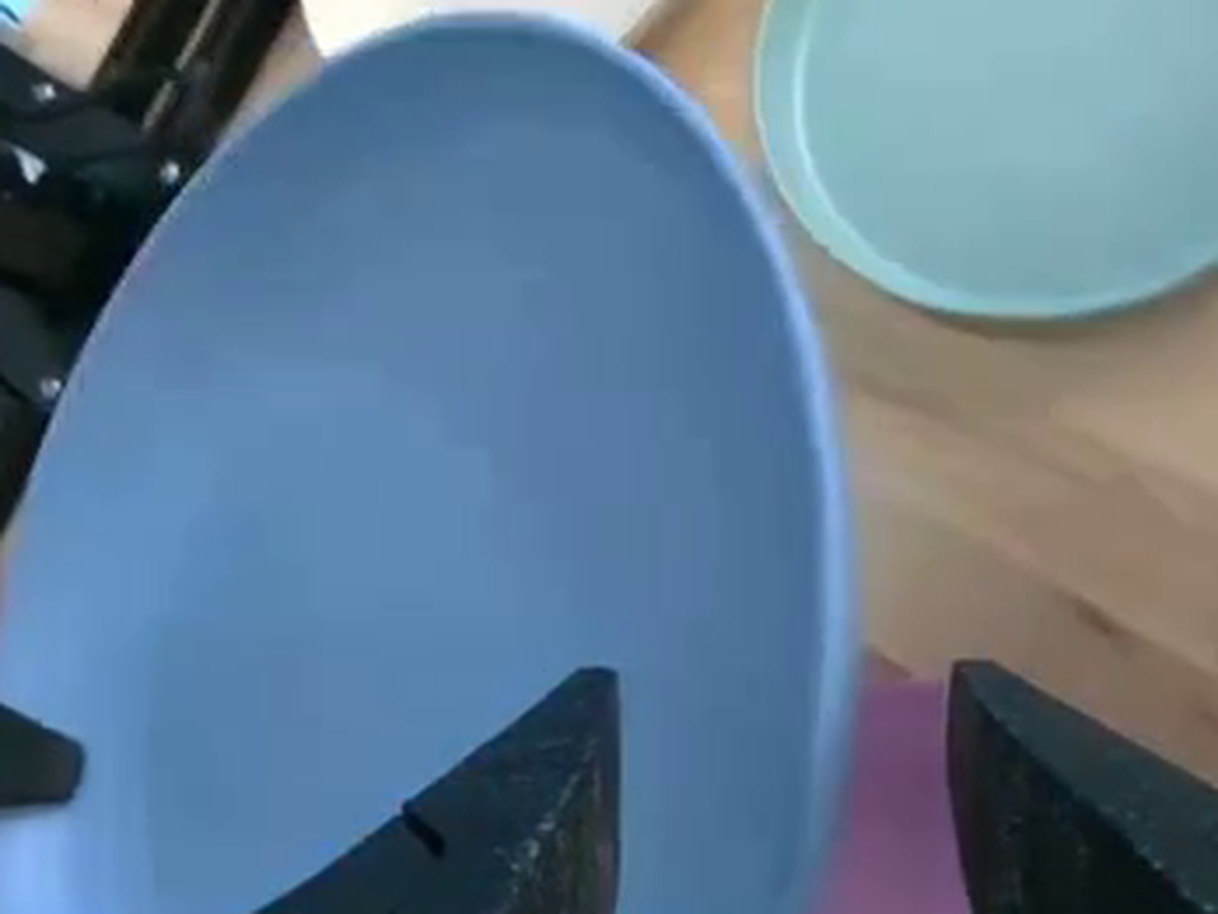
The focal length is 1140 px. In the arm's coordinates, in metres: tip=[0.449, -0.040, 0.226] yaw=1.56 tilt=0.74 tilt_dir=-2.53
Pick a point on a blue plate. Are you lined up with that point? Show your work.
Blue plate: at (442, 464)
Where the gripper would land, going straight down: (815, 718)
Gap right in the image ≈ -0.077 m
Gap up in the image ≈ 0.044 m
Image right, in the arm's axes = (cos(yaw), sin(yaw)) = (cos(1.56), sin(1.56)) = (0.011, 1.000)
Image up, in the arm's axes = (-sin(yaw), cos(yaw)) = (-1.000, 0.011)
Move = gap right × image right + gap up × image up = -0.077 × (0.011, 1.000) + 0.044 × (-1.000, 0.011) = (-0.045, -0.077) m
Target = tip + move = (0.449, -0.040) + (-0.045, -0.077) = (0.404, -0.117) m
Length of the move = √((-0.045)² + (-0.077)²) = 0.089 m
Lined up (within 0.02 m)? 0.089 ≥ 0.02, so no
